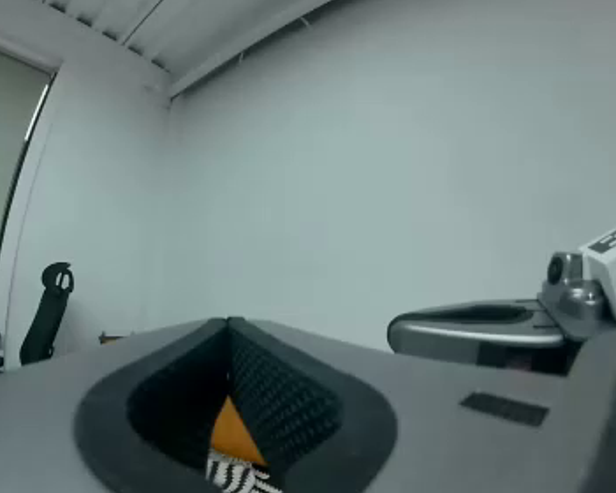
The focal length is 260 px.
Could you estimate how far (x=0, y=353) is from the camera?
858 millimetres

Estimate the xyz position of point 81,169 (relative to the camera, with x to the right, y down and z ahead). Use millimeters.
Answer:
(-1516, -477, 1309)

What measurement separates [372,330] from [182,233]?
4.302 ft

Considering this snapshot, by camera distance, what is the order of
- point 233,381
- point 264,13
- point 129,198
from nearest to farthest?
point 233,381 < point 264,13 < point 129,198

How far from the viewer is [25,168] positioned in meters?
0.975

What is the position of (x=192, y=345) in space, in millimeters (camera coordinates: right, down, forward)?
(-39, 37, 89)

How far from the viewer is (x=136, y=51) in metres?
1.539

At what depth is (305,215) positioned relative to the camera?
4.190 ft

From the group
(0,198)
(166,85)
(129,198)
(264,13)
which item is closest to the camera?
(0,198)

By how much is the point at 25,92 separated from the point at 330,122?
2120 millimetres

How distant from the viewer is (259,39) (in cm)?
145.9

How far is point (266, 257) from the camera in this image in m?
1.346

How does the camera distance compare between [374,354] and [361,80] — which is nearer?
[374,354]

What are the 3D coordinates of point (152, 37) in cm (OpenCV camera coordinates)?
(-114.4, -165.7, 142.6)

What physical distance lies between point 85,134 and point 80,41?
81.5 centimetres

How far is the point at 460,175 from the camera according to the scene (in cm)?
98.1

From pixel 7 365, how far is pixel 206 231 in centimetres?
151.8

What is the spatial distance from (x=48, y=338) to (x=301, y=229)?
1.268 m

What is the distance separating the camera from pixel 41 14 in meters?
0.783

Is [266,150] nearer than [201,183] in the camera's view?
Yes

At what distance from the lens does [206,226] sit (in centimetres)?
157.6

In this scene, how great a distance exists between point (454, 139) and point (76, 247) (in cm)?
213.5

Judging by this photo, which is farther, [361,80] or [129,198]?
[129,198]
